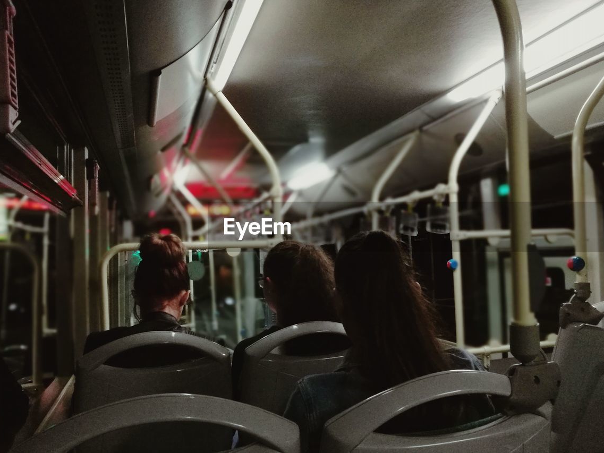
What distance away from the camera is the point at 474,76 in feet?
7.34

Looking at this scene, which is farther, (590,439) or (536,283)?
(590,439)

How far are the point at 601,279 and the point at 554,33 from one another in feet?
5.46

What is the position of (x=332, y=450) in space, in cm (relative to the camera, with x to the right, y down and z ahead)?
(5, 38, 76)

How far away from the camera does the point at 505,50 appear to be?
1.01m

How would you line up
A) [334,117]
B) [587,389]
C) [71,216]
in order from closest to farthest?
[587,389] < [334,117] < [71,216]

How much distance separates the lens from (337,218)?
5.85m

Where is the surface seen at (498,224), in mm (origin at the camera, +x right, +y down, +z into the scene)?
(1774, -14, 4024)

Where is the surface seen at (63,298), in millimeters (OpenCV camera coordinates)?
(-1995, 605, 3799)

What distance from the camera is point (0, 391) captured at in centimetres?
133

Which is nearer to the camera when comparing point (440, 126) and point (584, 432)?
point (584, 432)

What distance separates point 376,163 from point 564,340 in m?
3.36

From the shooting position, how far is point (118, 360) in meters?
1.43

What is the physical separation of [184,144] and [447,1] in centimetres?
257

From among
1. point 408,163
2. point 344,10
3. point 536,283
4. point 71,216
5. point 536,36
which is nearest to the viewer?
point 536,283

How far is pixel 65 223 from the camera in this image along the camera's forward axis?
3612 mm

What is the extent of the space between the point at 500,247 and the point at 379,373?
3046mm

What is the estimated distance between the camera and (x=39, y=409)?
189 centimetres

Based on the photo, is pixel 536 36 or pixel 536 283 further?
pixel 536 36

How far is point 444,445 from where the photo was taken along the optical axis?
2.52 feet

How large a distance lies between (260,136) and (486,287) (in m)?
2.75

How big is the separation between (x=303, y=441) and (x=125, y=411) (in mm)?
402

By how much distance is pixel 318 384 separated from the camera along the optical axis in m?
1.02
